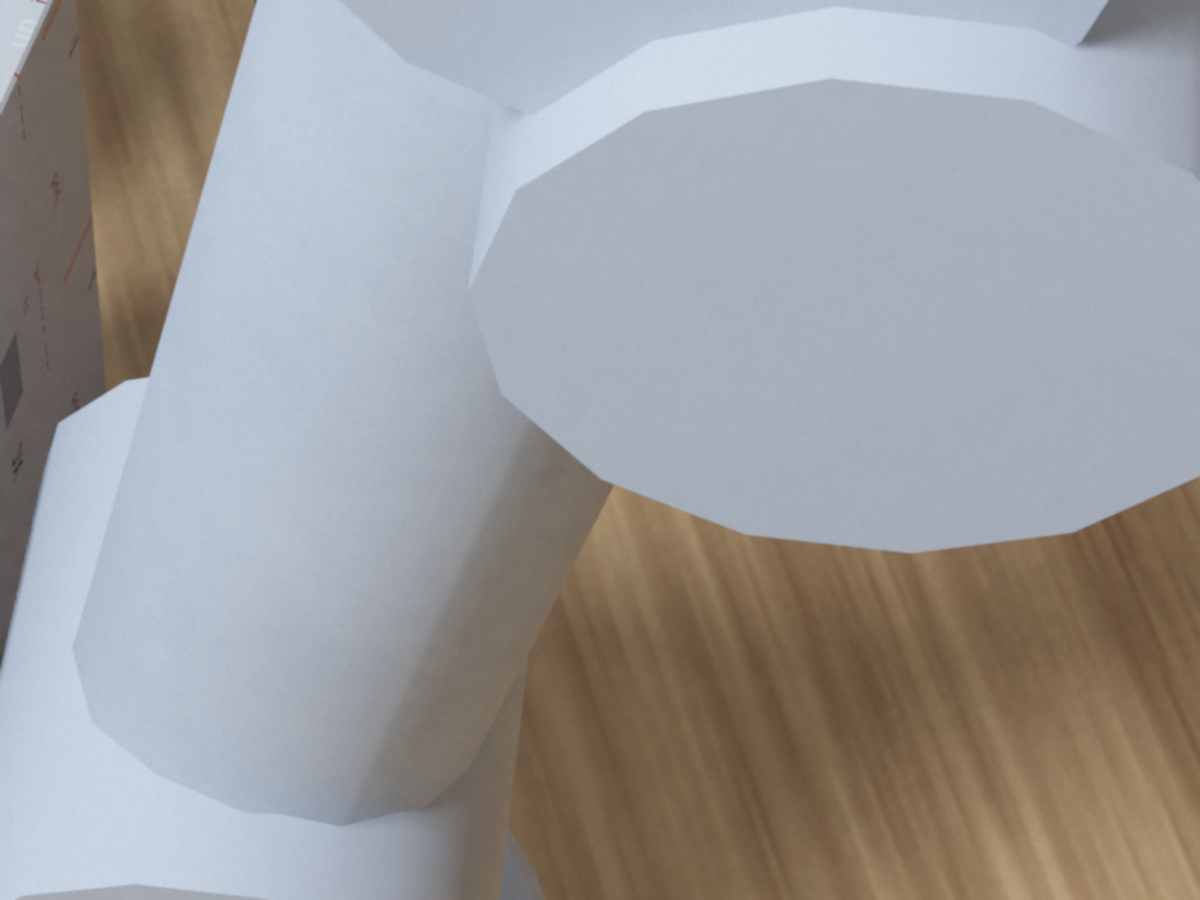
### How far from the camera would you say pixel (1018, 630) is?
36 inches

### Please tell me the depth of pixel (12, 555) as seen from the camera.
33 inches

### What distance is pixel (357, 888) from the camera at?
26 inches

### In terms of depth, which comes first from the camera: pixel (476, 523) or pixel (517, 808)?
pixel (476, 523)

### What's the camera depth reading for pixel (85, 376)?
34 inches

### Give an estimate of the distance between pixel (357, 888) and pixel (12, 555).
8 inches

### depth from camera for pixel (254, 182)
21 inches

